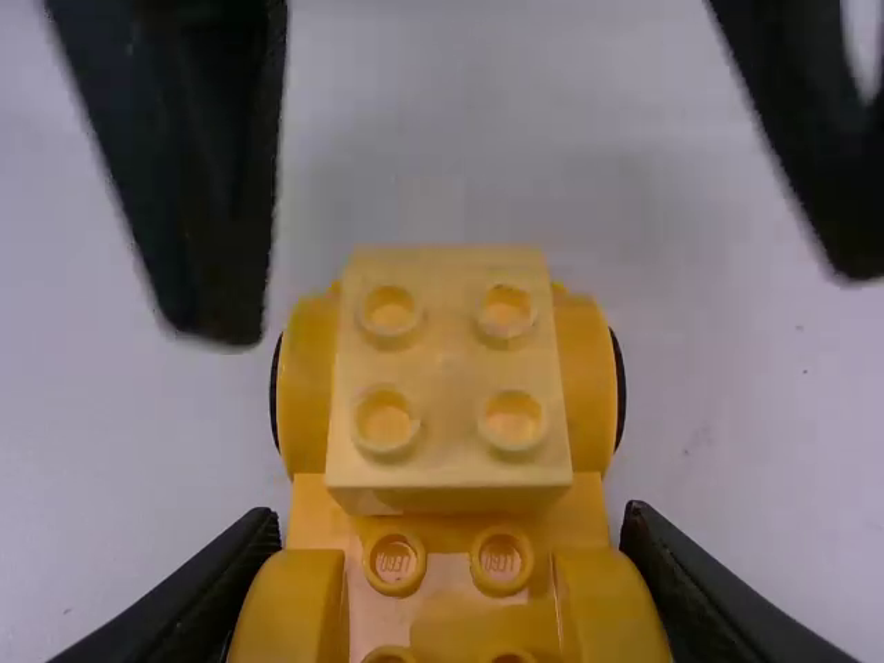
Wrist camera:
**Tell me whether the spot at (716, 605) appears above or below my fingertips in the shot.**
below

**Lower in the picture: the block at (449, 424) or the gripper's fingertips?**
the gripper's fingertips

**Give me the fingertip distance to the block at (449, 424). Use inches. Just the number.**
1.2

